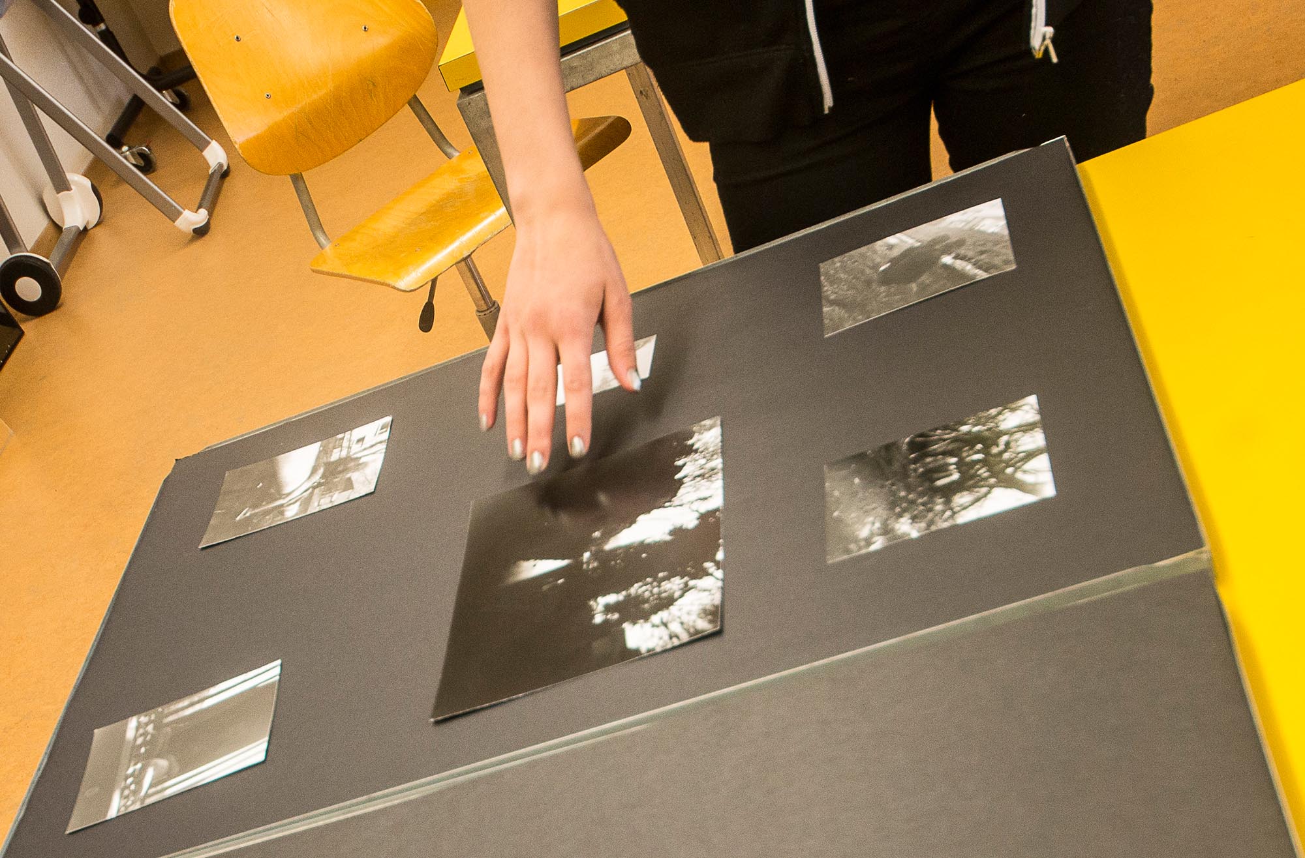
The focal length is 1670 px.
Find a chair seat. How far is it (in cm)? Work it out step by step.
Location: (442, 218)
Edges: (322, 272), (625, 121)
Size in pixels = √((625 - 322)² + (272 - 121)²) = 339 px
Actual size ≈ 41.8 cm
Depth = focal length × actual size / size in pixels = 1670 × 41.8 / 339 = 205.9 cm
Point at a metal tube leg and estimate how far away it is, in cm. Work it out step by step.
Location: (675, 162)
Edges: (633, 65), (714, 261)
Size in pixels = √((714 - 633)² + (261 - 65)²) = 212 px
Actual size ≈ 23.7 cm
Depth = focal length × actual size / size in pixels = 1670 × 23.7 / 212 = 186.7 cm
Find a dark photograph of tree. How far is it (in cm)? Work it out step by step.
Location: (588, 571)
Edges: (434, 704), (721, 469)
Size in pixels = √((721 - 434)² + (704 - 469)²) = 371 px
Actual size ≈ 21.4 cm
Depth = focal length × actual size / size in pixels = 1670 × 21.4 / 371 = 96.3 cm
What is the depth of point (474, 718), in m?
0.917
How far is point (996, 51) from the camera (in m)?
1.142
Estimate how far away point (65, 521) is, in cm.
259.6
